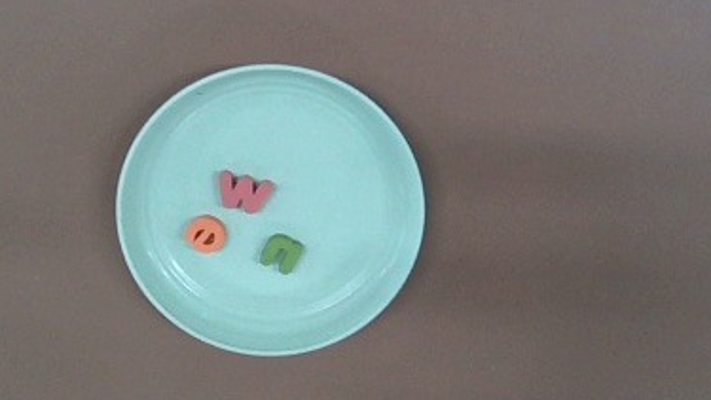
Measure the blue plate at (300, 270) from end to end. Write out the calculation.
True size ≈ 19.8 cm
Opposite edges: (118, 209), (423, 209)
Size in the image = 423 - 118 = 305 px
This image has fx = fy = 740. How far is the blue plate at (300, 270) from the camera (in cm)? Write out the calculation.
Distance = focal length · true size / size in the image = 740 · 19.8 / 305 = 48.0 cm
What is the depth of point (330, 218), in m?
0.501
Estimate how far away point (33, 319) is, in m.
0.510
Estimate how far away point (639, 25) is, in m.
0.486
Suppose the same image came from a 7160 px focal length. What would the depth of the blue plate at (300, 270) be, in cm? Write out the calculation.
Distance = focal length · true size / size in the image = 7160 · 19.8 / 305 = 464.8 cm
